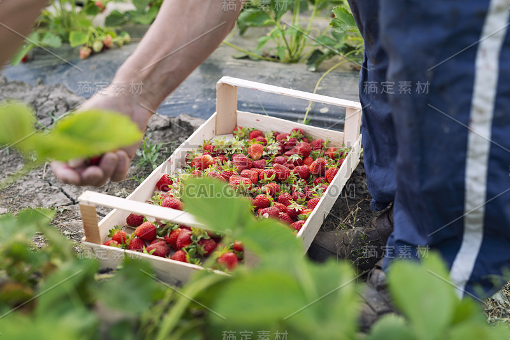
### Depth estimate for the wooden crate, please. Use centimetres.
About 125.4 centimeters from the camera.

### Which one's nearer, pixel (294, 204) or the crate handle at (231, 106)?
Closer: pixel (294, 204)

### Compute the depth of the muddy boot at (355, 242) in camera coordinates. Use centimetres.
Roughly 113.8 centimeters.

### Estimate depth: the pile of strawberries. Use centimetres.
About 119.5 centimeters.

### Not the pixel distance, the real one: how far is the wooden crate at (178, 159) from the wooden slat at (289, 93) in centimetres?
Close to 23.6 centimeters.

### Please tell me the depth of the wooden slat at (289, 93) as seen from the camera. Use centimetres.
Roughly 123.8 centimeters from the viewpoint.

### Nearer to camera: pixel (349, 239), or pixel (496, 27)?
Pixel (496, 27).

